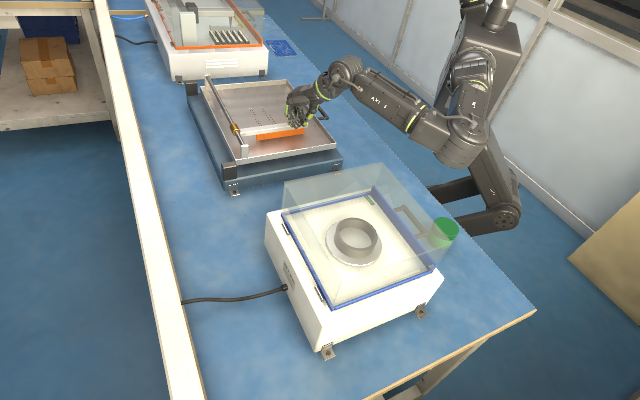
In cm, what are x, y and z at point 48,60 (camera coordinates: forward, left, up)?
(195.8, 146.6, 75.3)

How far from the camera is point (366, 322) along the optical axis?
0.695m

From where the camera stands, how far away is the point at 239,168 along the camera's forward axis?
967 mm

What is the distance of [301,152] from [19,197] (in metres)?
1.654

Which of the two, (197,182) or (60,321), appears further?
(60,321)

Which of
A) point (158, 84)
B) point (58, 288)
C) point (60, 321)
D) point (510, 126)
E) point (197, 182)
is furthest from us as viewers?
point (510, 126)

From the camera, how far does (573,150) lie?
7.320 feet

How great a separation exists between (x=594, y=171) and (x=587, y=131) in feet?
0.790

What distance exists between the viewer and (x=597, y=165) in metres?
2.131

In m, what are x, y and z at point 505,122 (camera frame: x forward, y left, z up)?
(2.599, -1.330, 0.556)

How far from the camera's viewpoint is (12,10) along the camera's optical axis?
1.578 m

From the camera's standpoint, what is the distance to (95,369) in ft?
4.356

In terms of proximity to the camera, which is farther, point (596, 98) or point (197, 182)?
point (596, 98)

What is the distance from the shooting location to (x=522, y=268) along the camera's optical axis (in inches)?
79.06

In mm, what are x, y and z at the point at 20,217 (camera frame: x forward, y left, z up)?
(1729, 1428, -83)

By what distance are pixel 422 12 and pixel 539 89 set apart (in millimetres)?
1263

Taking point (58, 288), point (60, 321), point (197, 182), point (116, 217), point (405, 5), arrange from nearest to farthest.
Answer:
point (197, 182) → point (60, 321) → point (58, 288) → point (116, 217) → point (405, 5)

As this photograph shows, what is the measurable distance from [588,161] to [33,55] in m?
3.215

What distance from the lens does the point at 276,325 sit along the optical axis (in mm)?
720

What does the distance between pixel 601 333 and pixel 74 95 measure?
10.177 feet

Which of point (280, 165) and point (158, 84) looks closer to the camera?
point (280, 165)

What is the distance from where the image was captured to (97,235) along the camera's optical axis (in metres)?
1.726

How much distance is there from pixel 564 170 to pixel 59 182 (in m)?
2.958
